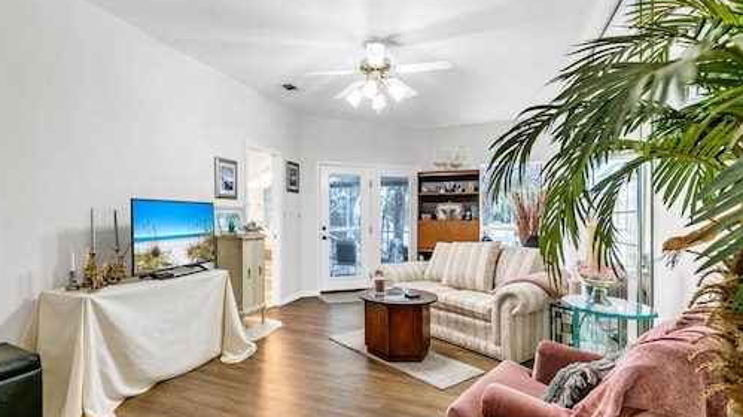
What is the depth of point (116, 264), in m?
2.977
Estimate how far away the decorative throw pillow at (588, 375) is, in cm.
145.7
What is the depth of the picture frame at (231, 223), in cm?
458.6
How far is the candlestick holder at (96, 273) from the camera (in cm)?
271.9
